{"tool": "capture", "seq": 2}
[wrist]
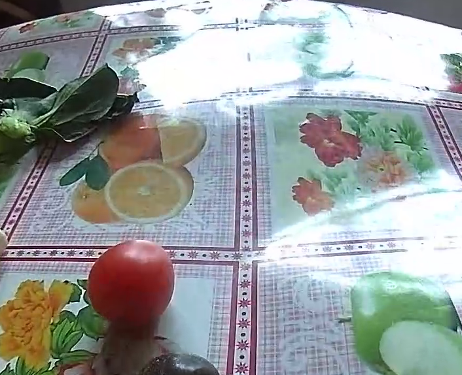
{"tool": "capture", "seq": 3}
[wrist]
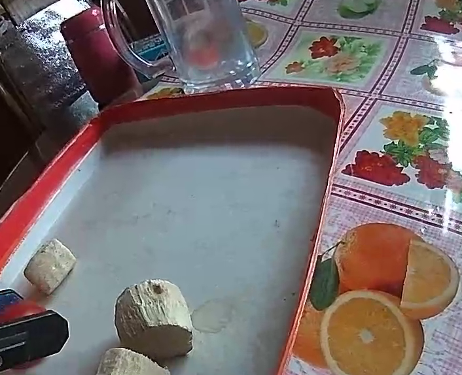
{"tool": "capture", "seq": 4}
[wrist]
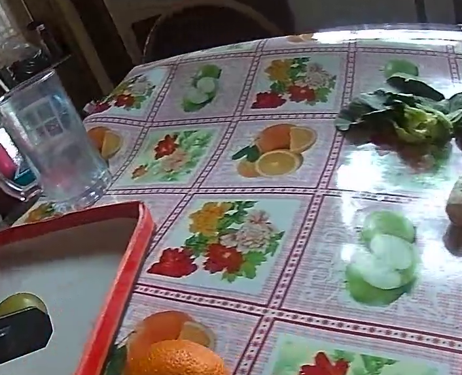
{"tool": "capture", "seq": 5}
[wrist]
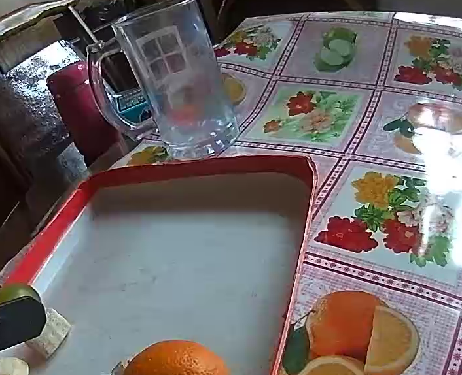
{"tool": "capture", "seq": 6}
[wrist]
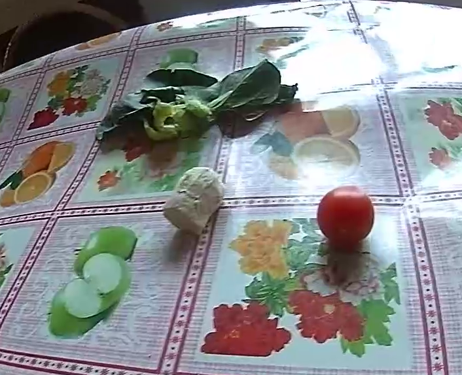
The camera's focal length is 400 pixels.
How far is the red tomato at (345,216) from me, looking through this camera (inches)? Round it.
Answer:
8 inches.
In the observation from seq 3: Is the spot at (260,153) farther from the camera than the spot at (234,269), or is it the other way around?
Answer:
The spot at (260,153).
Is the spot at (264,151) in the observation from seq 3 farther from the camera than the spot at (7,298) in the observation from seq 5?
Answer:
Yes.
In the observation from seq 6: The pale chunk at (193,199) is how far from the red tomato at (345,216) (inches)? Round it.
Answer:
3 inches.
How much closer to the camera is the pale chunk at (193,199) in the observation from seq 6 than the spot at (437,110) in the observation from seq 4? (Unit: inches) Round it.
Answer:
4 inches.
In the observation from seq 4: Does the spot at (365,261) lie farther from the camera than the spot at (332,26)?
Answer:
No.
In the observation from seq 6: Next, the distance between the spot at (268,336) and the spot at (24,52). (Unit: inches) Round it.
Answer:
76 inches.
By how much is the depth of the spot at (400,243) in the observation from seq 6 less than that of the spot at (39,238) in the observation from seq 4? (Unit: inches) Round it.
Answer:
6 inches.
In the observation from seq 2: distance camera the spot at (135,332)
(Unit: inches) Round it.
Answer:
6 inches.
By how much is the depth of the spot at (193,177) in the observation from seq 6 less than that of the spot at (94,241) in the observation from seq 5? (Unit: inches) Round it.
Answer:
3 inches.
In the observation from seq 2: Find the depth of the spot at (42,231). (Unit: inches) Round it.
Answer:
7 inches.
